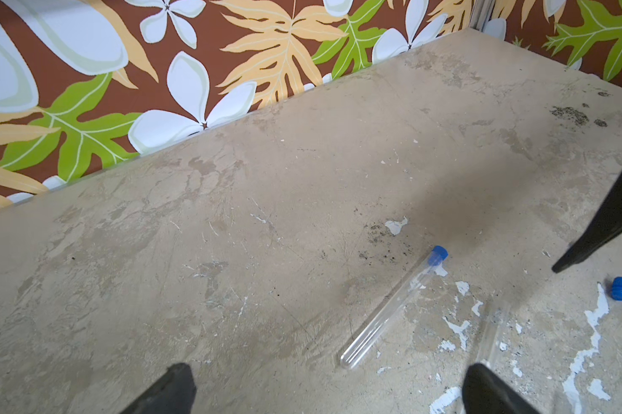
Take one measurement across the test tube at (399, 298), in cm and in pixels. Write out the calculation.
True span ≈ 15.8 cm
Opposite edges: (343, 367), (442, 247)
Span in pixels = √((442 - 343)² + (367 - 247)²) = 156 px
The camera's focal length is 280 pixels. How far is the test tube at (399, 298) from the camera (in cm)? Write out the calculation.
Distance from the camera = focal length × true span / span in pixels = 280 × 15.8 / 156 = 28.4 cm
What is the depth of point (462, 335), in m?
0.272
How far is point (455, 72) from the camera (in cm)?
57.1
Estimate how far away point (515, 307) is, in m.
0.287
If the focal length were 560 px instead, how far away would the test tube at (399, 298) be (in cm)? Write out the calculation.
Distance from the camera = focal length × true span / span in pixels = 560 × 15.8 / 156 = 56.7 cm
